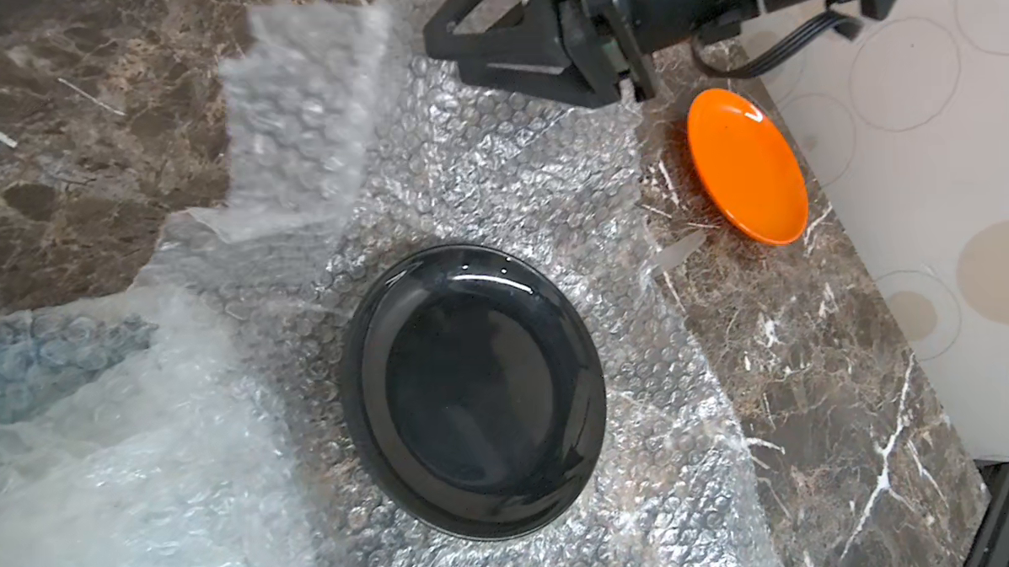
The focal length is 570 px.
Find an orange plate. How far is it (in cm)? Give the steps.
Location: (750, 165)
Endpoints: (705, 90), (787, 245)
Size in the image = sqrt((787 - 705)^2 + (245 - 90)^2) = 175 px
Actual size ≈ 15.1 cm
Depth = focal length * actual size / size in the image = 570 * 15.1 / 175 = 49.2 cm
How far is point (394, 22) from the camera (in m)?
0.373
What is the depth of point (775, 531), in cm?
40.2
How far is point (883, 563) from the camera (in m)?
0.454
